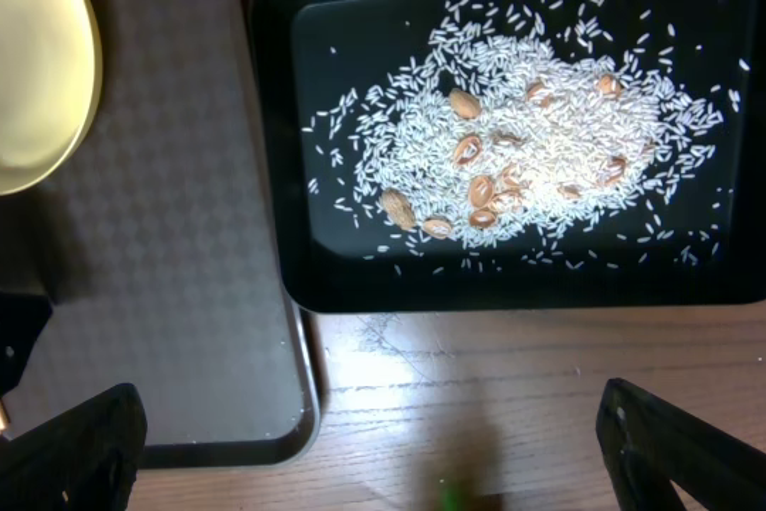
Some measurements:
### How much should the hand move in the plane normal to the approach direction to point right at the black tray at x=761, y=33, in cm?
Right: 20.6 centimeters, up: 7.6 centimeters.

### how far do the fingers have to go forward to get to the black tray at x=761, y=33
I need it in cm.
19.3 centimeters.

